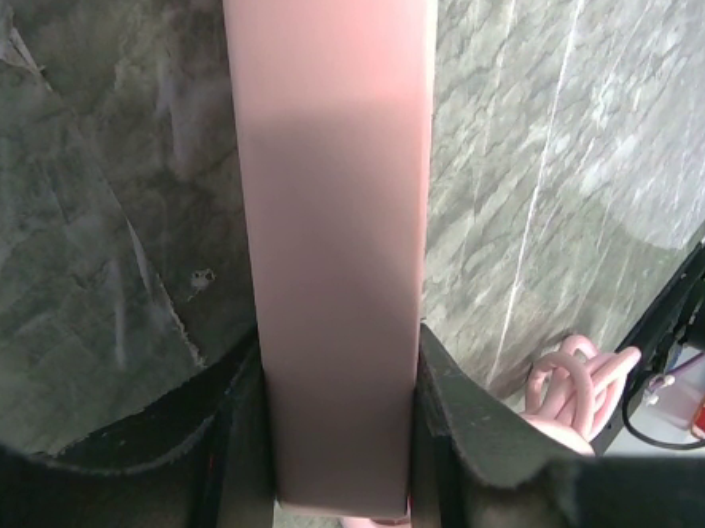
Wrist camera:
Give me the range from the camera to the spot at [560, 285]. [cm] 28.2 cm
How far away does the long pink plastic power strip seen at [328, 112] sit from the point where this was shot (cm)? 8.3 cm
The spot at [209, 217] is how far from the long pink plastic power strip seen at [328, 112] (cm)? 5.2 cm
